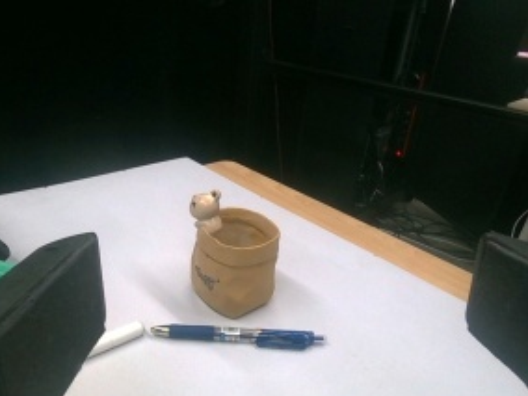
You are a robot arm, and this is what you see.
The picture puts the tan pen pot at pixel [235, 253] at a depth of 13.2 inches.
In reality, the tan pen pot at pixel [235, 253] is 3.0 inches wide.
